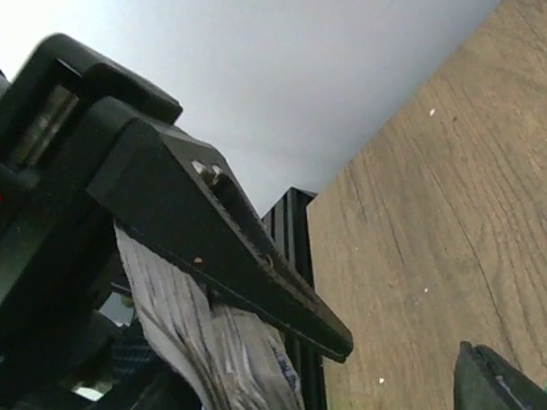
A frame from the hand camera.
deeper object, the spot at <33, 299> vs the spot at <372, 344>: spot at <372, 344>
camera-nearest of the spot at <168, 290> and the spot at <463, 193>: spot at <168, 290>
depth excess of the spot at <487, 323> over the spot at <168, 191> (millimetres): 220
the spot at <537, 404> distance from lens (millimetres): 67
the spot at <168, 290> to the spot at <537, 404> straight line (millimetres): 73
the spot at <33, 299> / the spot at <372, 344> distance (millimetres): 347
